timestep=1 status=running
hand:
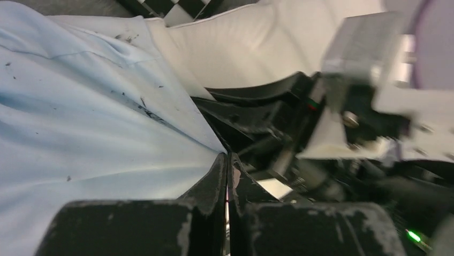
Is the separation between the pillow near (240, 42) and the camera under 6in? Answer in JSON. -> {"estimate": false}
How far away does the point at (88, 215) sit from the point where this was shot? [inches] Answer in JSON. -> {"estimate_in": 1.2}
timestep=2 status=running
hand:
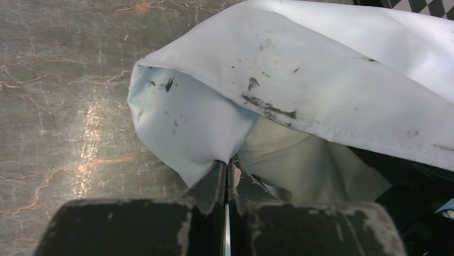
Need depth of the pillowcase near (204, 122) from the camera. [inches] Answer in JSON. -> {"estimate_in": 5.4}
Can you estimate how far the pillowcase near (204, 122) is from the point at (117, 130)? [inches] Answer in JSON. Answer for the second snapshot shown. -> {"estimate_in": 6.3}
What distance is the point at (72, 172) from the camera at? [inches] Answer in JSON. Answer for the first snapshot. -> {"estimate_in": 8.1}
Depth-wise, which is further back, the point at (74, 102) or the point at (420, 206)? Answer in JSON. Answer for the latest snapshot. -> {"estimate": "point at (74, 102)"}
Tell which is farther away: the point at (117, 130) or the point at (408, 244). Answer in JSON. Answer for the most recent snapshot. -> {"estimate": "point at (117, 130)"}
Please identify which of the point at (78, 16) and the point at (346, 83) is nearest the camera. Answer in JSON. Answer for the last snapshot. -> {"estimate": "point at (346, 83)"}
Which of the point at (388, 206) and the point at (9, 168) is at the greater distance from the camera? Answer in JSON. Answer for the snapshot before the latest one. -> {"estimate": "point at (9, 168)"}
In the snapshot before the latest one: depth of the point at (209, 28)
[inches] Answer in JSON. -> {"estimate_in": 11.1}
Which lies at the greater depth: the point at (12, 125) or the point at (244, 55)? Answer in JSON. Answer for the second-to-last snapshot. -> {"estimate": "point at (244, 55)"}
